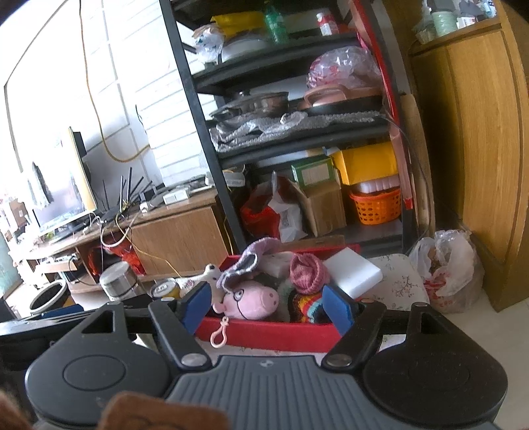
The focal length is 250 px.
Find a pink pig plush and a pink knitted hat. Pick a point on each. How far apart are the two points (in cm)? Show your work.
Pink pig plush: at (253, 299), depth ≈ 33.4 cm
Pink knitted hat: at (309, 273), depth ≈ 33.1 cm
Difference in the image plane ≈ 8.6 cm
Depth difference = 33.4 - 33.1 = 0.3 cm
Total distance = √(difference in the image plane² + depth difference²) = √(8.6² + 0.3²) = 8.6 cm
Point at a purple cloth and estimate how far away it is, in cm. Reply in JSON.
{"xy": [245, 260], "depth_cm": 33.7}
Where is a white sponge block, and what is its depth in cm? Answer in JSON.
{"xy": [352, 271], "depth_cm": 33.7}
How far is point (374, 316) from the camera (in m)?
0.07
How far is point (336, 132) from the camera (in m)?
0.62
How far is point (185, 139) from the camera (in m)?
1.00
